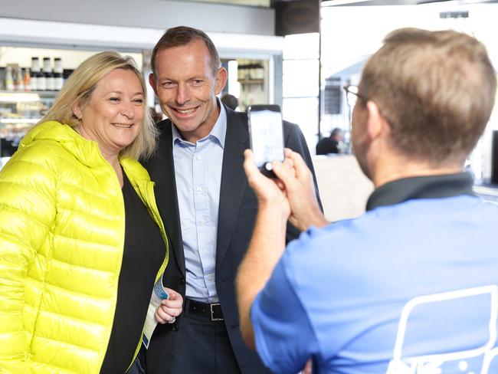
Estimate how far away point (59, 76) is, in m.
6.238
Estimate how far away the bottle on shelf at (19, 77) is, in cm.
605.5
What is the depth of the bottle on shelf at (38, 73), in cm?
612.9
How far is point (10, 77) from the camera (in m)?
6.012
